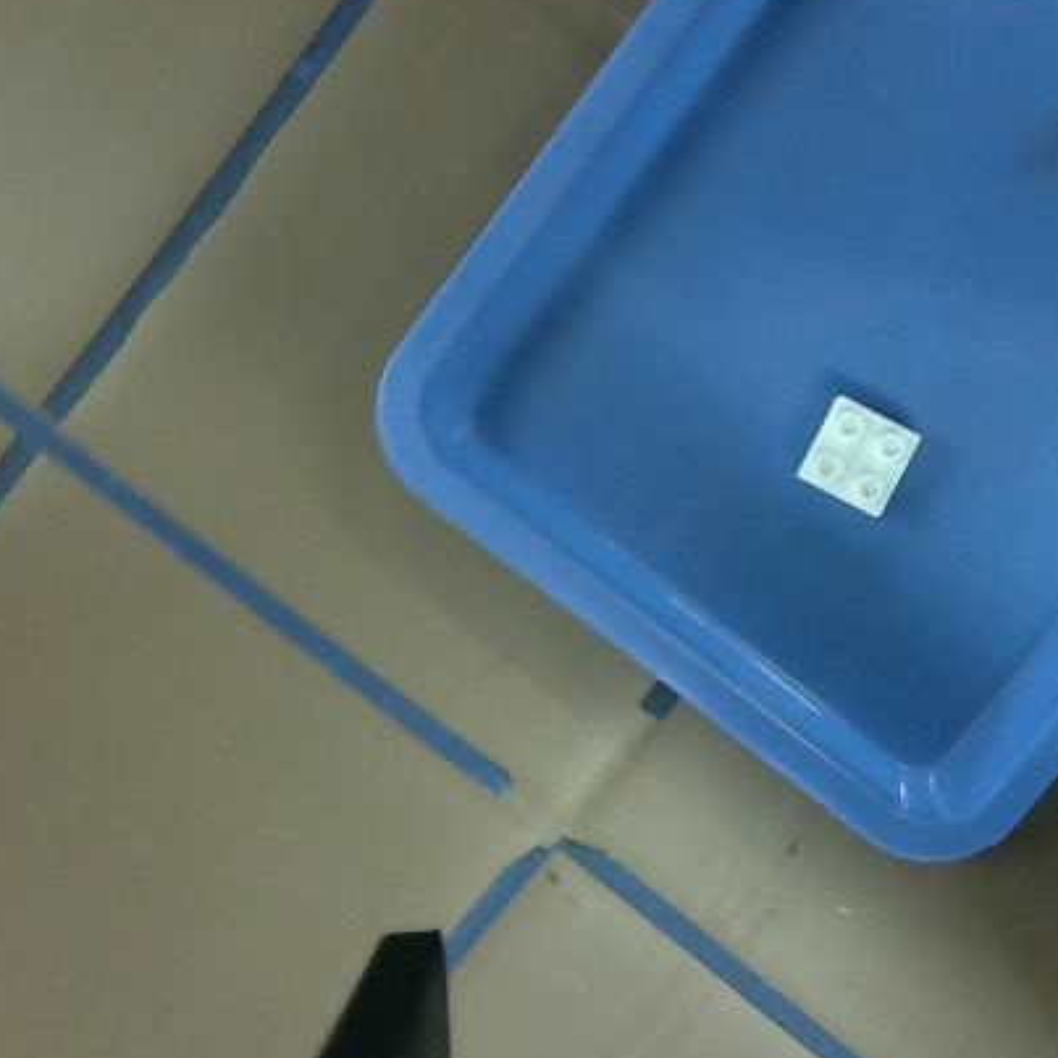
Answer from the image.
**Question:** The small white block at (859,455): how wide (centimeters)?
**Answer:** About 3.2 centimeters.

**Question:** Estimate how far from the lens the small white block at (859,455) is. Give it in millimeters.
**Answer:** About 417 millimeters.

